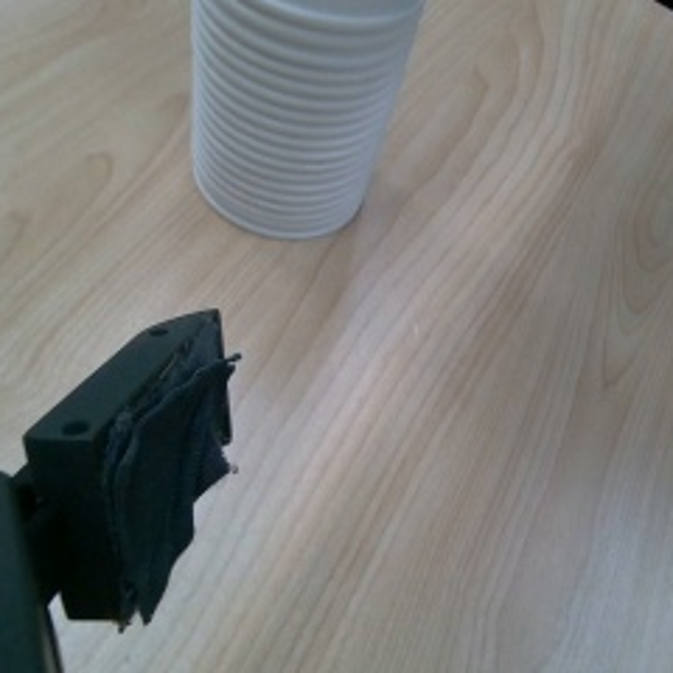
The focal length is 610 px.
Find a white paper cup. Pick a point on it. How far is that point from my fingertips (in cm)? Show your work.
Where the fingertips would meet: pixel (460, 347), depth ≈ 11.2 cm
White paper cup: pixel (295, 60), depth ≈ 17.9 cm
Ahead = object depth - fingertip depth = 17.9 - 11.2 = 6.7 cm
Right of the fingertips ≈ -4.2 cm
Down from the fingertips ≈ -8.4 cm
Total distance = √(ahead² + right² + down²) = √(6.7² + (-4.2)² + (-8.4)²) = 11.5 cm
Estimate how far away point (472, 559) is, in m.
0.20
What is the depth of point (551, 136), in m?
0.33
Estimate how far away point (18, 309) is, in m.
0.20
